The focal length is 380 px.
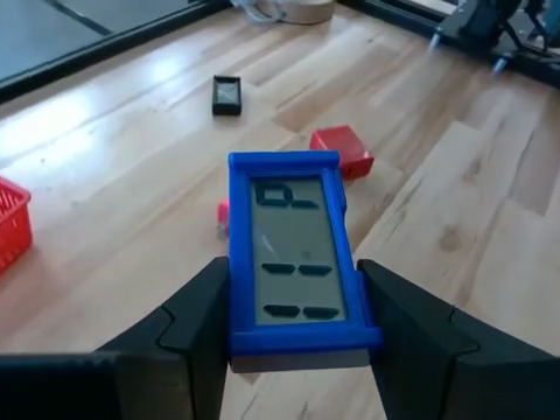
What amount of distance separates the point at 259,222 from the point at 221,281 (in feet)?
0.08

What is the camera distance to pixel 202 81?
491 mm

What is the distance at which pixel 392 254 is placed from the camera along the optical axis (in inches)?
13.71

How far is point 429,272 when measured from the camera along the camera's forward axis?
1.120 feet

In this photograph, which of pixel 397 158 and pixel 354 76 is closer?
pixel 397 158

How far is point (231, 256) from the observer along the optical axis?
0.318 feet

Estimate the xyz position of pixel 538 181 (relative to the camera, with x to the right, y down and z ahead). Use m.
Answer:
(0.294, -0.033, 0.447)

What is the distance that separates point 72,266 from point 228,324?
0.26 m

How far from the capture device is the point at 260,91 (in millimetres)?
492

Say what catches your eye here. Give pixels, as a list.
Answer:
- red block (343, 149)

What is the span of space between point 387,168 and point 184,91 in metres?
0.26

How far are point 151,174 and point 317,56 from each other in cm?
33.4

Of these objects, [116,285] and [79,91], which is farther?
[79,91]

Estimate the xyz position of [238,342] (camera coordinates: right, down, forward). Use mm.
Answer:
(-9, 29, 82)

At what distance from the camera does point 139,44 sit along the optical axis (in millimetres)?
528

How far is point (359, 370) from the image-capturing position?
0.28m

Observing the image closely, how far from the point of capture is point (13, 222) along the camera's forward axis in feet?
0.86

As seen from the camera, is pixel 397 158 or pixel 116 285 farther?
pixel 397 158
